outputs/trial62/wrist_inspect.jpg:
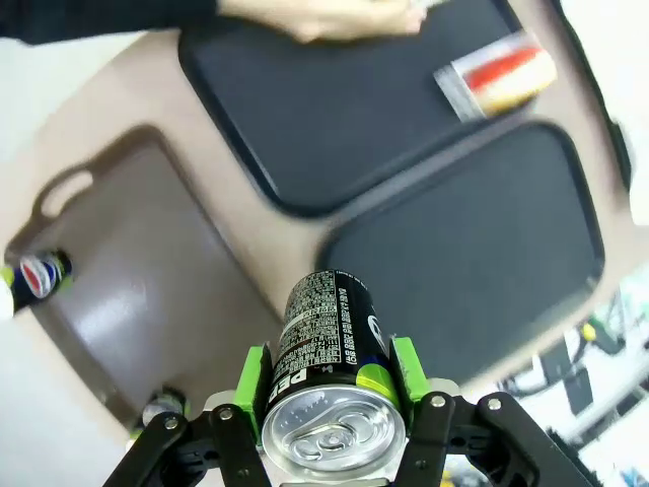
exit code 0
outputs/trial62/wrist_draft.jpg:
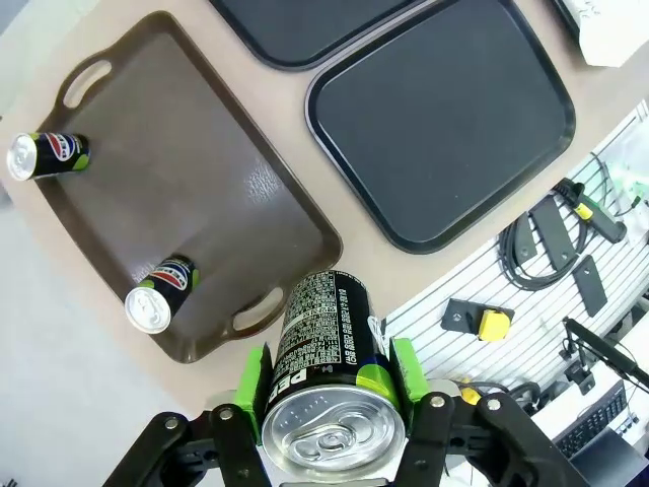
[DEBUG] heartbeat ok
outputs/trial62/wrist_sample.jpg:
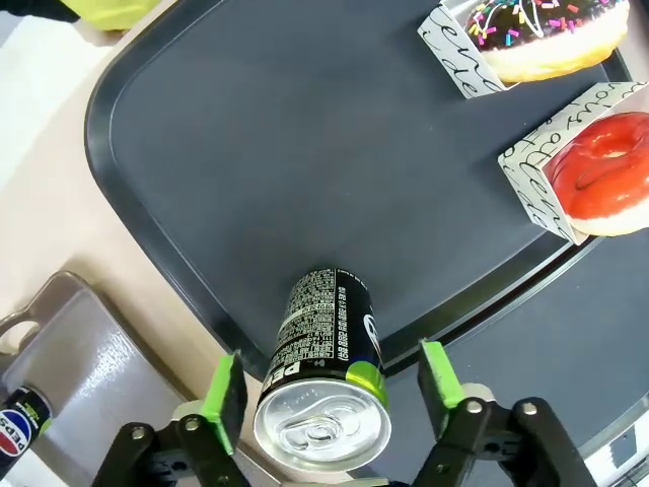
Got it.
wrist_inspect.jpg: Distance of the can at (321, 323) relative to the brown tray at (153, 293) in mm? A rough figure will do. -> 301
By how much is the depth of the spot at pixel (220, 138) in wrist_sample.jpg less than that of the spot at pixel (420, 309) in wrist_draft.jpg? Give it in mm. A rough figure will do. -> 466
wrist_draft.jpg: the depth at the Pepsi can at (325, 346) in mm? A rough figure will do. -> 130
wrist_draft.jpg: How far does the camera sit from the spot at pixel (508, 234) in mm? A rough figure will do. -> 630
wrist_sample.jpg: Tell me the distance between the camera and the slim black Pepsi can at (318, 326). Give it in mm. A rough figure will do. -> 149
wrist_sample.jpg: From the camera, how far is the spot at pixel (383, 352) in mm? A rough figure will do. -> 250
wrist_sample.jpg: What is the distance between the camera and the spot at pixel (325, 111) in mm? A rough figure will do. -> 197
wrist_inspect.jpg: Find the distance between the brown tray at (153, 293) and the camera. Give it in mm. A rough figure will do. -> 374
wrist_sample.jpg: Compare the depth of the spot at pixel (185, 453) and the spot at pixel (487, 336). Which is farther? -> spot at pixel (487, 336)
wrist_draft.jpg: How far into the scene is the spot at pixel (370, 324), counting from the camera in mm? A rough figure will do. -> 152
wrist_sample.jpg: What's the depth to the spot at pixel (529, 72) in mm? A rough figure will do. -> 121
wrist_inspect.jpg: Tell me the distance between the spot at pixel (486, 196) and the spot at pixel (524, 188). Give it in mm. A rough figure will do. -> 53
